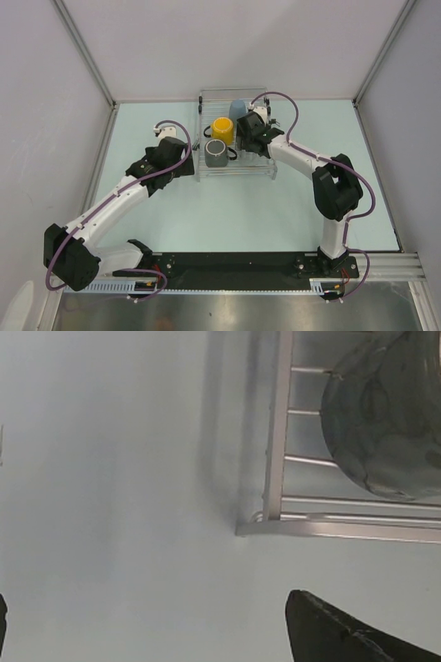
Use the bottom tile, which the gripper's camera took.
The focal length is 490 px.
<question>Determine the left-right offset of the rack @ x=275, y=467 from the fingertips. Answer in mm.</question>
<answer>Looks like 64 millimetres to the right.</answer>
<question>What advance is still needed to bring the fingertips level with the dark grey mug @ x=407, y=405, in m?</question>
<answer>Roughly 0.079 metres ahead of the tips.</answer>
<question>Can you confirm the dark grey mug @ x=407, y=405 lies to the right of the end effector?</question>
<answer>yes</answer>
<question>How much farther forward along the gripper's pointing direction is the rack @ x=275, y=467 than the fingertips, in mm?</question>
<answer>Around 100 millimetres forward.</answer>
